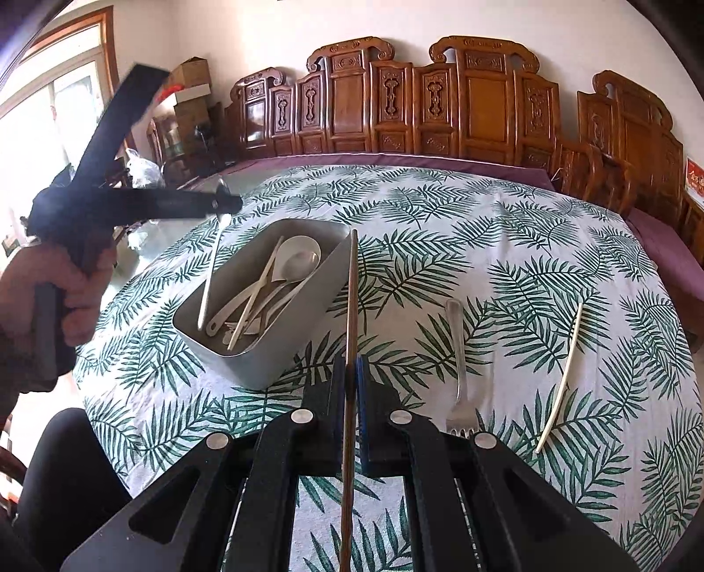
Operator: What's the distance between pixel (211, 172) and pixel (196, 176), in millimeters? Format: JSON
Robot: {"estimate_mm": 116}
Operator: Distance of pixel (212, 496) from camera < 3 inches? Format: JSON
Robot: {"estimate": true}
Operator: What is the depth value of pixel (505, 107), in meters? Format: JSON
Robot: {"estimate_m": 0.828}
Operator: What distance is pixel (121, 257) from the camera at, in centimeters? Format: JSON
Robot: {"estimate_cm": 52.9}
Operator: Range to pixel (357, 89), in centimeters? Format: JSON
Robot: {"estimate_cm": 110.5}
